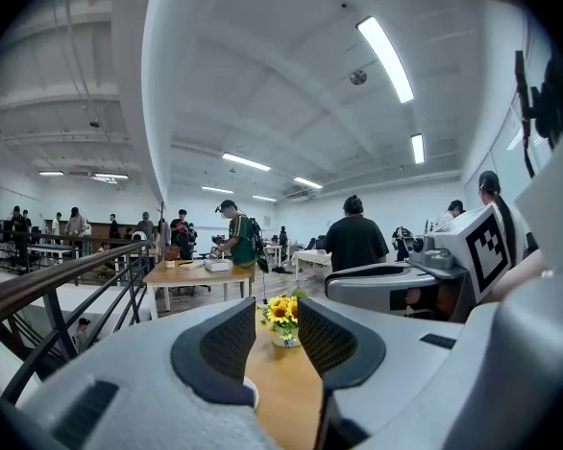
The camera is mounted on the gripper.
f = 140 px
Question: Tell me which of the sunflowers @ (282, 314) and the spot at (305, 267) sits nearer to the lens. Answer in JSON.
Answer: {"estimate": "sunflowers @ (282, 314)"}

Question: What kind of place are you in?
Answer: A large indoor room with white walls

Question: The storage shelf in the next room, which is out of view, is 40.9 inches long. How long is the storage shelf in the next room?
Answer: The storage shelf is 40.9 inches long.

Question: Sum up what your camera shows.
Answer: A gripper is open in front of some yellow flowers in a bright, white room where several people are standing.

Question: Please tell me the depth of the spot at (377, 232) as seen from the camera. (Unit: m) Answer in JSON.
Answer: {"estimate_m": 1.19}

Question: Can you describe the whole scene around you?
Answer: My gripper's dark, ridged fingers are in the foreground, with yellow flowers just beyond them. Several people are standing around a large white room with wooden-topped tables and bright ceiling lights. A dark metal railing runs along the left side, and a black-and-white square marker is on the right.

